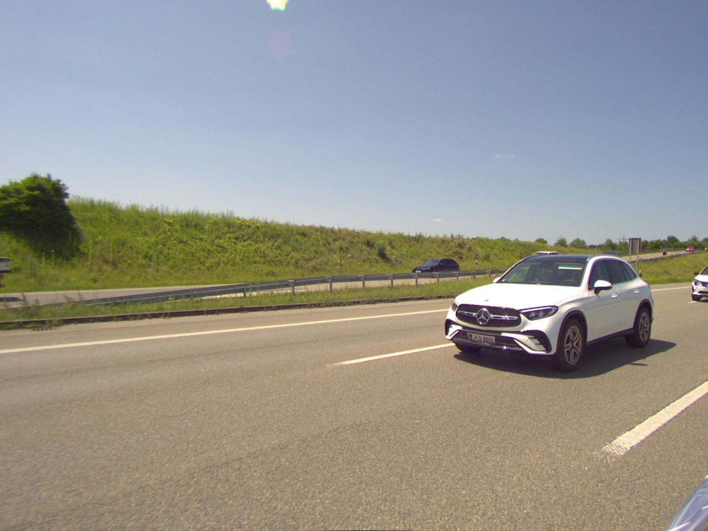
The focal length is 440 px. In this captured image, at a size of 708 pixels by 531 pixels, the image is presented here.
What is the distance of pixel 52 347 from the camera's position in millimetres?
7472

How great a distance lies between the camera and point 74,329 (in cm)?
942

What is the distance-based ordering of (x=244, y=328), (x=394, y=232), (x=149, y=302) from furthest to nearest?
1. (x=394, y=232)
2. (x=149, y=302)
3. (x=244, y=328)

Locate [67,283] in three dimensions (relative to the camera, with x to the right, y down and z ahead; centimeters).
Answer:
(-1331, 79, 2089)

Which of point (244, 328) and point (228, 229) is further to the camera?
point (228, 229)

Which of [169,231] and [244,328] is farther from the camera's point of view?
[169,231]

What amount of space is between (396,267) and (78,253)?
951 inches

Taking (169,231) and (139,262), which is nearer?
(139,262)

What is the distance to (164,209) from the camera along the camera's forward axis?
1215 inches

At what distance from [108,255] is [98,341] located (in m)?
18.6

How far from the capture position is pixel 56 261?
74.3ft

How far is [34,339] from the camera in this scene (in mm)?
8269

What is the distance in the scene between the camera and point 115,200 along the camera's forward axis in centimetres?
2883

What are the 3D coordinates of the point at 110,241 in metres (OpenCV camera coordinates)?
(-13.75, -1.31, 25.34)

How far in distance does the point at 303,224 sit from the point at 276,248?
7793 millimetres

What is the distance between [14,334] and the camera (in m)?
8.70

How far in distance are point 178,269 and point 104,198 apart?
7293 millimetres

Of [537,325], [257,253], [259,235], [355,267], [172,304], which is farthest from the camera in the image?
[355,267]

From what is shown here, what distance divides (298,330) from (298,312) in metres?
3.09

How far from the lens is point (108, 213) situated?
91.4 ft

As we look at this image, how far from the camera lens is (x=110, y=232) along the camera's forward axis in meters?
26.1

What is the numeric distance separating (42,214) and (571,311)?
26.3m

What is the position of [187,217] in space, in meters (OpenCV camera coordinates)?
(-11.60, -3.22, 31.00)
